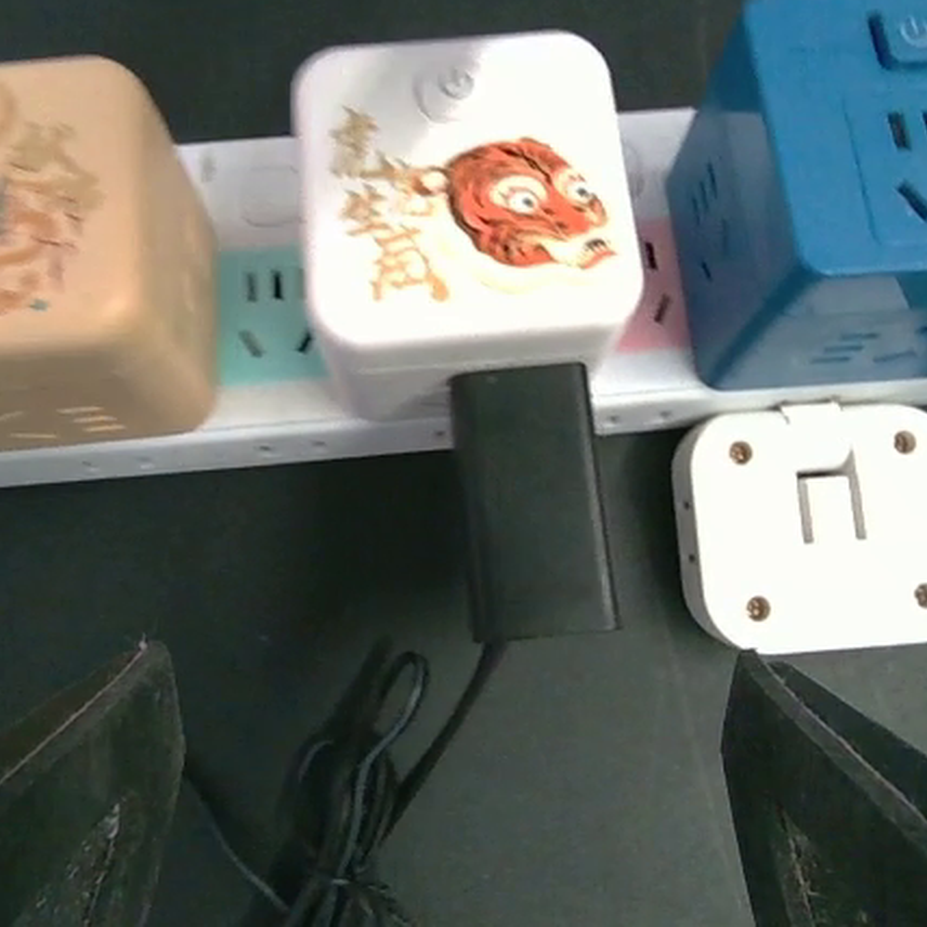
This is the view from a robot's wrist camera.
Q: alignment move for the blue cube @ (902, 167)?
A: 8 centimeters right, 5 centimeters up
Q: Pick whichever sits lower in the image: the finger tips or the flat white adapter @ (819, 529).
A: The finger tips
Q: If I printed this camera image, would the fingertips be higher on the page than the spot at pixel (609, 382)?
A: No
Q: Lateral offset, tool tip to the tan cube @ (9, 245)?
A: 7 centimeters left
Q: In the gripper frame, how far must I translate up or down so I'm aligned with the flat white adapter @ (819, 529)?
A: 4 centimeters down
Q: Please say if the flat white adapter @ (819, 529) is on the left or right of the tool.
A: Right
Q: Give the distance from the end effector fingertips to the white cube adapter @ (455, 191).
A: 8 centimeters
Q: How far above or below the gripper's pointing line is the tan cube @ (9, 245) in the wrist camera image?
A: 4 centimeters up
